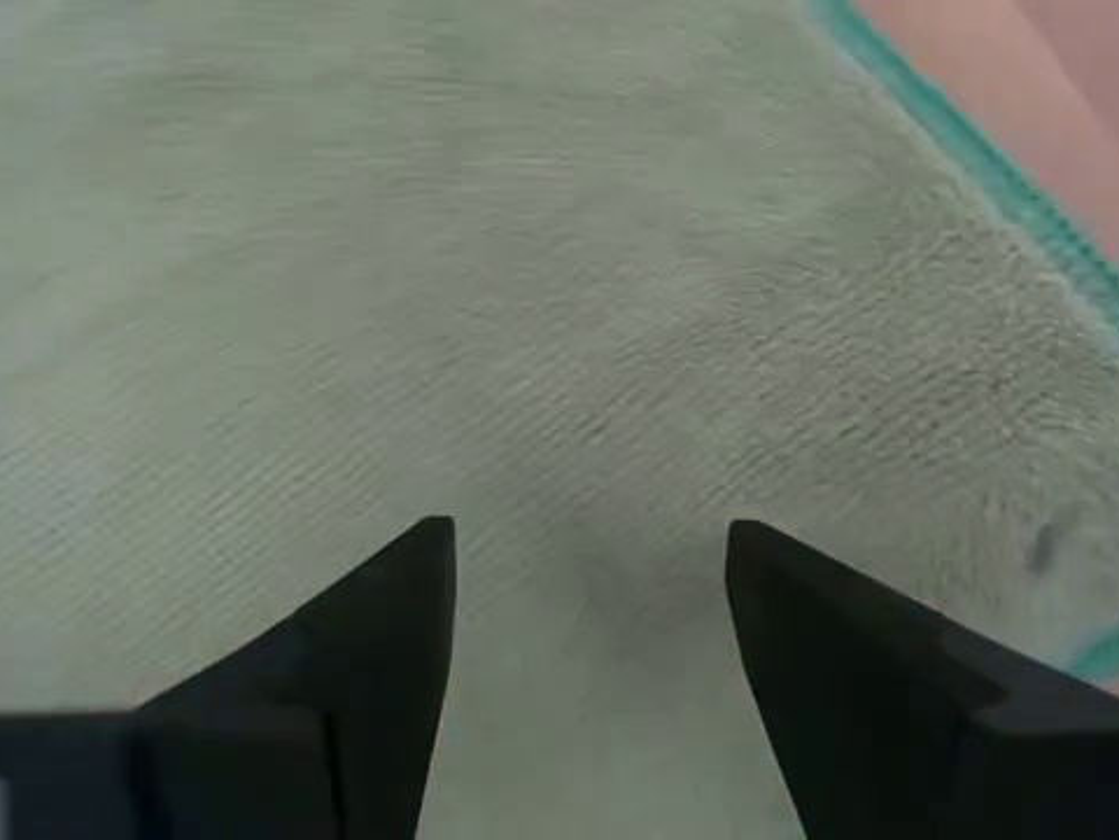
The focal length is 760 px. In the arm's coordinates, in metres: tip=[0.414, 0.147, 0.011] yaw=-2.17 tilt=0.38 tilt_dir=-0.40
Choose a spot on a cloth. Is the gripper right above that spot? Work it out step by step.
Cloth: pixel (280, 276)
Spot straight below the gripper: (607, 528)
Offset right in the picture: about -0.056 m
Offset up in the picture: about 0.043 m
Picture right, in the arm's axes = (cos(yaw), sin(yaw)) = (cos(-2.17), sin(-2.17)) = (-0.564, -0.826)
Picture up, in the arm's axes = (-sin(yaw), cos(yaw)) = (0.826, -0.564)
Move = offset right * picture right + offset up * picture up = -0.056 * (-0.564, -0.826) + 0.043 * (0.826, -0.564) = (0.067, 0.022) m
New position = tip + move = (0.414, 0.147) + (0.067, 0.022) = (0.481, 0.169) m
Length of the move = sqrt(0.067^2 + 0.022^2) = 0.071 m
Lined up (within 0.02 m)? 0.071 >= 0.02, so no
